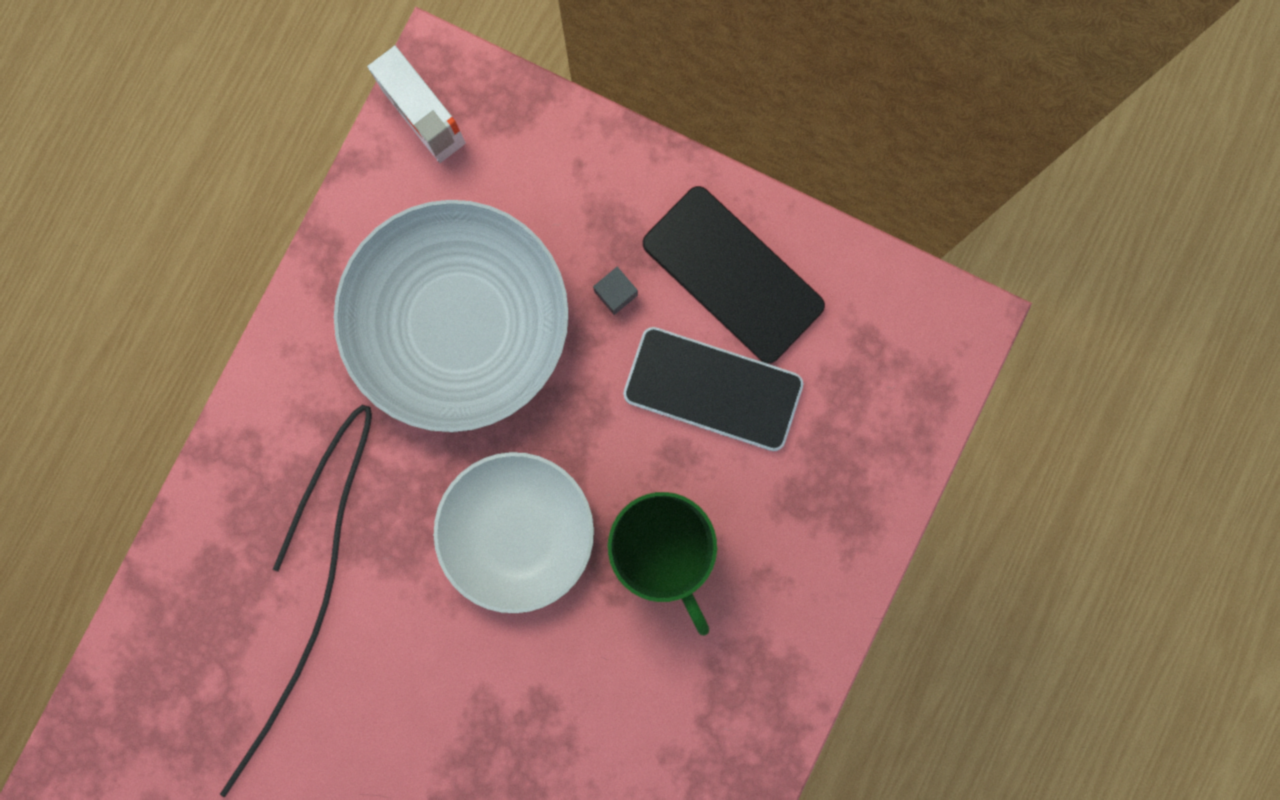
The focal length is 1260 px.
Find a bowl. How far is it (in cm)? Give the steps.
Position in the image: (513, 532)
Endpoints: (442, 568), (584, 497)
Apparent span = √((584 - 442)² + (568 - 497)²) = 159 px
True span ≈ 13.0 cm
Depth = focal length × true span / apparent span = 1260 × 13.0 / 159 = 103.0 cm
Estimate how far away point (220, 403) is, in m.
1.070
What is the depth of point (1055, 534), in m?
1.910
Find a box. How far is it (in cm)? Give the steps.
Position in the image: (417, 104)
Endpoints: (380, 57), (454, 151)
Apparent span = √((454 - 380)² + (151 - 57)²) = 120 px
True span ≈ 9.6 cm
Depth = focal length × true span / apparent span = 1260 × 9.6 / 120 = 100.8 cm
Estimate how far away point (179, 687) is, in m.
1.048
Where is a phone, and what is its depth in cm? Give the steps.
Position in the image: (733, 274)
Endpoints: (667, 212), (799, 336)
Apparent span = √((799 - 667)² + (336 - 212)²) = 181 px
True span ≈ 15.4 cm
Depth = focal length × true span / apparent span = 1260 × 15.4 / 181 = 107.2 cm
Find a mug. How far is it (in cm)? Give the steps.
Position in the image: (664, 550)
Endpoints: (609, 556), (713, 566)
Apparent span = √((713 - 609)² + (566 - 556)²) = 104 px
True span ≈ 9.0 cm
Depth = focal length × true span / apparent span = 1260 × 9.0 / 104 = 109.0 cm
